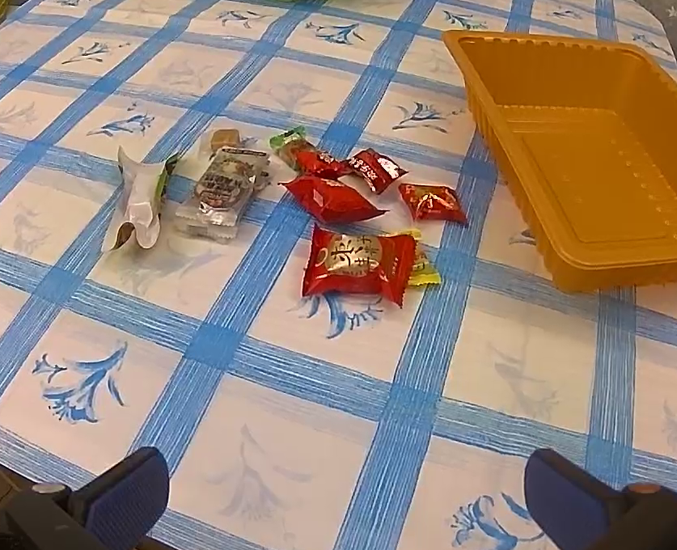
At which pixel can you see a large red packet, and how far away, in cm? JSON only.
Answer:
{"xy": [360, 266], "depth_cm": 35.7}

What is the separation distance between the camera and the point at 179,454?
29.8 cm

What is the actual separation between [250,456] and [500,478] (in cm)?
13.2

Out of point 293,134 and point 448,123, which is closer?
point 293,134

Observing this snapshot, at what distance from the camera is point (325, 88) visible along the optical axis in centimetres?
53.6

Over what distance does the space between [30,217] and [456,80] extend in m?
0.40

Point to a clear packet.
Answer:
[222, 193]

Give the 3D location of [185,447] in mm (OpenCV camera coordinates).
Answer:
(-81, 90, 301)

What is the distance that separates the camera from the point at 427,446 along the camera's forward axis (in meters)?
0.31

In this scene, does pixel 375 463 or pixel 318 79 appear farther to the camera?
pixel 318 79

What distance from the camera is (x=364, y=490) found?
0.29m

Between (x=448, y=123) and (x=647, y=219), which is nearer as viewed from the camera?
(x=647, y=219)

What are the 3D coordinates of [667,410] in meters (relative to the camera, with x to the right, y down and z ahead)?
(0.203, 0.081, 0.326)

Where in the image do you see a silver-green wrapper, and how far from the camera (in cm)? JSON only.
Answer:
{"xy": [141, 197], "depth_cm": 39.5}

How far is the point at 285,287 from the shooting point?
0.38 m

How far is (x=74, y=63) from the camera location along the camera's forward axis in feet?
1.83

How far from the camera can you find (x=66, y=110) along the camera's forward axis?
0.50 metres

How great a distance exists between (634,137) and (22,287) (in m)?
0.53

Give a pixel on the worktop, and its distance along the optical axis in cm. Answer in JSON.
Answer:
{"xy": [526, 379], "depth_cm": 34.0}

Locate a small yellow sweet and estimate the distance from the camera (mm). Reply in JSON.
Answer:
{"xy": [422, 274], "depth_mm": 385}

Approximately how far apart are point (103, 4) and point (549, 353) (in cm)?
63.9

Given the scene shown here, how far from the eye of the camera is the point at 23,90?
0.53 m
